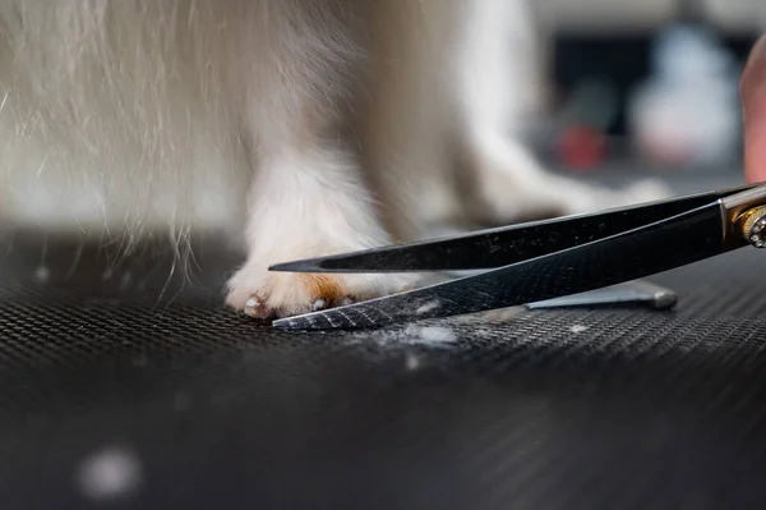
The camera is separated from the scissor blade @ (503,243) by 25.8 cm.
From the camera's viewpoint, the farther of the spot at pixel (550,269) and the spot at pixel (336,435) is the spot at pixel (550,269).
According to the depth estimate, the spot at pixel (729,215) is 24.7 cm from the camera.
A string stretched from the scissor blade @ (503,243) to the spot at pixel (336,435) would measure 6.1 cm.
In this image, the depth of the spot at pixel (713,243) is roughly 24.8 cm.
